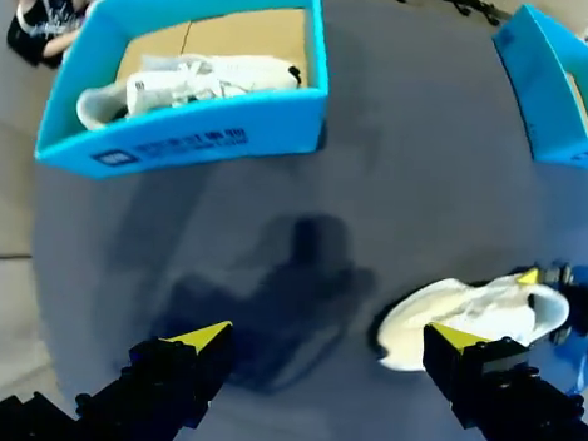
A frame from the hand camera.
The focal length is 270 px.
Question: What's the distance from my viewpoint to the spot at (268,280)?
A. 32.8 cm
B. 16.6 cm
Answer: A

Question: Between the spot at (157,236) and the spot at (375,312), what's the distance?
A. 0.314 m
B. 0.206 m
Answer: A

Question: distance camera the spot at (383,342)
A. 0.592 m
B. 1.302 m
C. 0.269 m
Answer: C

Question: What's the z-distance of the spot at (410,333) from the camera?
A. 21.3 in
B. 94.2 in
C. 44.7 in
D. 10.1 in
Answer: D

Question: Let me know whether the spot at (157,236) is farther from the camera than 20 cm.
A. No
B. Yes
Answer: B

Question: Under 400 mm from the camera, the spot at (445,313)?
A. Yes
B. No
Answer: A

